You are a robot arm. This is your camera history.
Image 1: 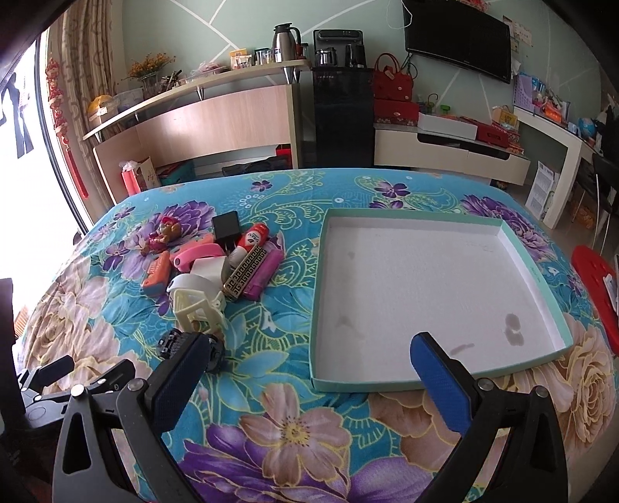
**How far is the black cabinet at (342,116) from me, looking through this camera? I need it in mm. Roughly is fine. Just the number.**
1081

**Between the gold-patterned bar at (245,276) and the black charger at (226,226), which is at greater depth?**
black charger

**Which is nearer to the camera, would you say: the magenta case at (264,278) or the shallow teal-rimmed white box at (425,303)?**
shallow teal-rimmed white box

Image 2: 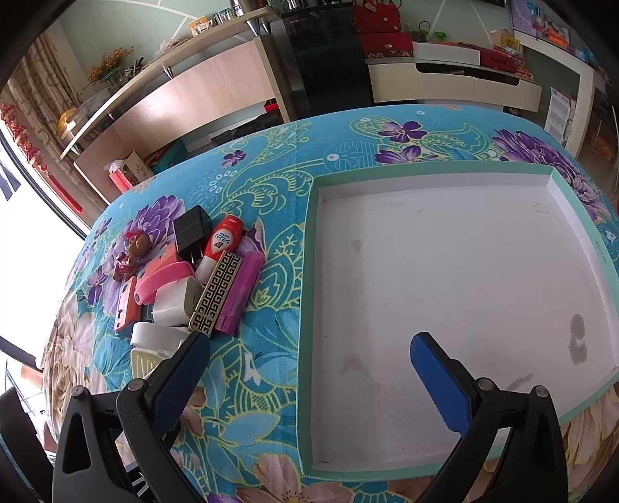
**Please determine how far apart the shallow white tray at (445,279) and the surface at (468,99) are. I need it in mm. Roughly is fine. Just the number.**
1471

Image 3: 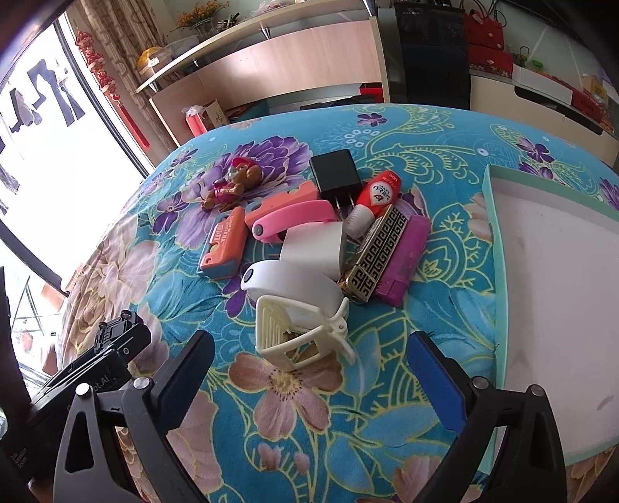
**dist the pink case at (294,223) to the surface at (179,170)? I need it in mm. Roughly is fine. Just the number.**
344

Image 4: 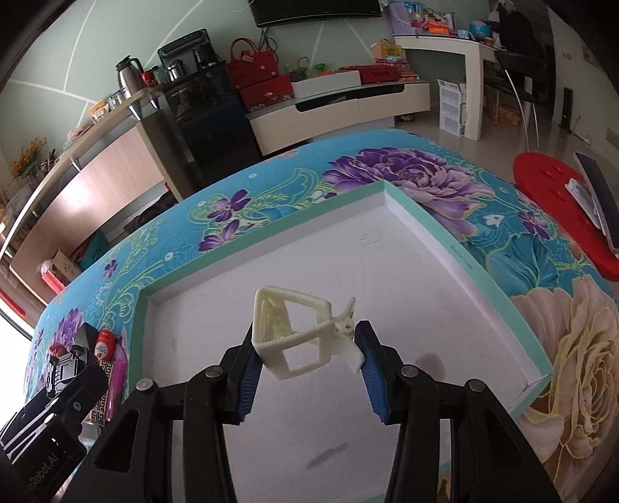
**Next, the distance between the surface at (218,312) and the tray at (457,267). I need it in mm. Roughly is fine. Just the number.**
210

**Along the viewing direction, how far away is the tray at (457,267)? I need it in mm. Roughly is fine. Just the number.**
162

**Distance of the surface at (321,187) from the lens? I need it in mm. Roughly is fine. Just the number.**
287

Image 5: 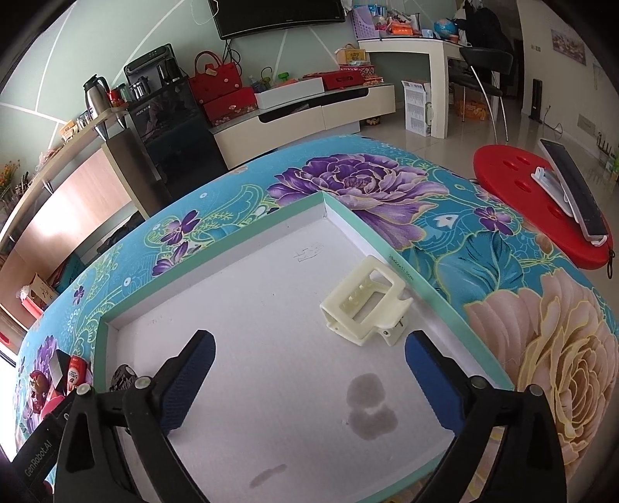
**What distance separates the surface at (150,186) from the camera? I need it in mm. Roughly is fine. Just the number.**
1030

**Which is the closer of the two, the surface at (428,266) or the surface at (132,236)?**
surface at (428,266)

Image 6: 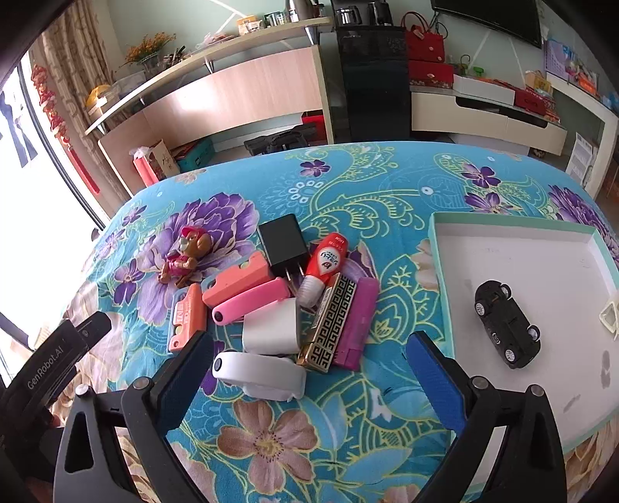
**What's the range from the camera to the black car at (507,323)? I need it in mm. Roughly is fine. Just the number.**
122

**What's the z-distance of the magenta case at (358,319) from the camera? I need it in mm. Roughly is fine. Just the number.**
178

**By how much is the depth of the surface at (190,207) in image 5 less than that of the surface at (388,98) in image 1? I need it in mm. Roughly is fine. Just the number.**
820

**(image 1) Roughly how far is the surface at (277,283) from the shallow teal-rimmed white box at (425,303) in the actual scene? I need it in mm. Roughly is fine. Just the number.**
165

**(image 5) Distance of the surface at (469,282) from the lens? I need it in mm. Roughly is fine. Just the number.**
157

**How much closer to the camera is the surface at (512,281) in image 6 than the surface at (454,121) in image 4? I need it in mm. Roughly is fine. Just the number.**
981

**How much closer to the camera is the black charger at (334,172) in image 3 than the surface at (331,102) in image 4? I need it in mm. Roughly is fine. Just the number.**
918

